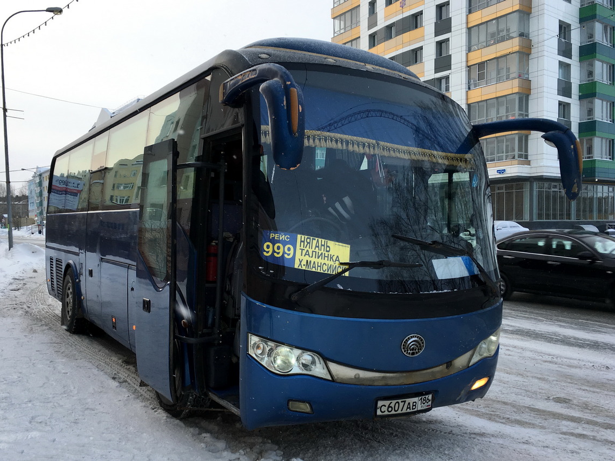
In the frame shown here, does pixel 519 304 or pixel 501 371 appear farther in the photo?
pixel 519 304

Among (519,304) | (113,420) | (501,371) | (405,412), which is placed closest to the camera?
(405,412)

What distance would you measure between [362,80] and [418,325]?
6.02ft

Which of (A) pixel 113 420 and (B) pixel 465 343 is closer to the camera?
(B) pixel 465 343

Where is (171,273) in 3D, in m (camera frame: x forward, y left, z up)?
(4.16, 1.05, -0.34)

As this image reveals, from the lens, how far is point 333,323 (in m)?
3.41

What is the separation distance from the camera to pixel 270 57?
12.8 ft

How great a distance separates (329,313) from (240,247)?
0.91 m

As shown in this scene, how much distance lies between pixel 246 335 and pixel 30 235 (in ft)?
220

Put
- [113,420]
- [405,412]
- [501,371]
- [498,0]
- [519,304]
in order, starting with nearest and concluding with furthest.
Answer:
[405,412] < [113,420] < [501,371] < [519,304] < [498,0]

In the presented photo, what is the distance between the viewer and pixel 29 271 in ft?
58.1

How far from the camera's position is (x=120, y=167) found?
21.2ft

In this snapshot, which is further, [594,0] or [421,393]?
[594,0]

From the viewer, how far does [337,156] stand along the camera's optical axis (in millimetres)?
3686

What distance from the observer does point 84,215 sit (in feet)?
25.5

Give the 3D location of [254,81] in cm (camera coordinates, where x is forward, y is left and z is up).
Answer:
(340, 34, 95)

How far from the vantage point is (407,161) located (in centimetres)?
387

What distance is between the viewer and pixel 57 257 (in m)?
9.43

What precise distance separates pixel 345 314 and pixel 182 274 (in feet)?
5.07

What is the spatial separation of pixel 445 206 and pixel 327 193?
96cm

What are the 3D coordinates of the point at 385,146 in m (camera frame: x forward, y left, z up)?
(3.84, -0.56, 0.60)

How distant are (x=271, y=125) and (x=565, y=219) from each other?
138 ft

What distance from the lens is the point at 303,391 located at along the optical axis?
344cm
